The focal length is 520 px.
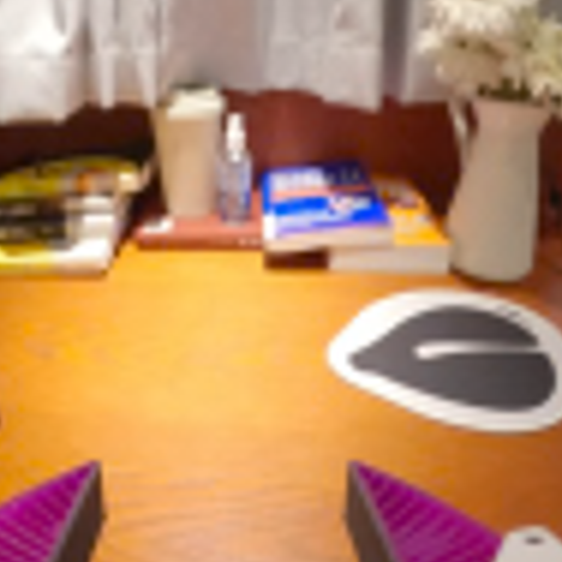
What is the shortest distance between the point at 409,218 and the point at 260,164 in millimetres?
249

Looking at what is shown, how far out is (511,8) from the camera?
46.1 cm

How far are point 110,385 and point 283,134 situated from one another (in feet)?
1.580

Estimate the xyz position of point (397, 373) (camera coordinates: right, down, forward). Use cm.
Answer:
(10.4, 8.1, 45.0)

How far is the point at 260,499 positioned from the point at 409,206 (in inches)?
18.69

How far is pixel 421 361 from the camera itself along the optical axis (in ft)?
1.518

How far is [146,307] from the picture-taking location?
527 millimetres

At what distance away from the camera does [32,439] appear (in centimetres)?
36.4

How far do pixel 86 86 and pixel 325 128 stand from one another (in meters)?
0.352

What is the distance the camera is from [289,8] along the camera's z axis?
2.073 feet

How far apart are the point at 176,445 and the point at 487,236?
414mm

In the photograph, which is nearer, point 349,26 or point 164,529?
point 164,529

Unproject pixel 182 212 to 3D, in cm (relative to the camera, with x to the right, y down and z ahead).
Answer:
(-13.1, -9.2, 68.8)

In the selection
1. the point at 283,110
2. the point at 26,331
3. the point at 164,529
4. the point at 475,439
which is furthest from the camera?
the point at 283,110

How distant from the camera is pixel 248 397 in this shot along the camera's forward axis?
1.384ft

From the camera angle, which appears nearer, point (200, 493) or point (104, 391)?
point (200, 493)

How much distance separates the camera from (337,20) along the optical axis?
0.611 metres

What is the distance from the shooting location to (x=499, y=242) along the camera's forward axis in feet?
1.876

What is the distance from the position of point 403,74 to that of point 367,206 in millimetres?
191

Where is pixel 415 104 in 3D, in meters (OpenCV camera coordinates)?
(0.209, -0.263, 0.744)

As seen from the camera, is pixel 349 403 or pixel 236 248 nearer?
pixel 349 403

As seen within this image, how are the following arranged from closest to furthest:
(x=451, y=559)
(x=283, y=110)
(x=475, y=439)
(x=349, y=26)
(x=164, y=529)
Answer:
(x=451, y=559)
(x=164, y=529)
(x=475, y=439)
(x=349, y=26)
(x=283, y=110)

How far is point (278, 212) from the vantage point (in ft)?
2.074
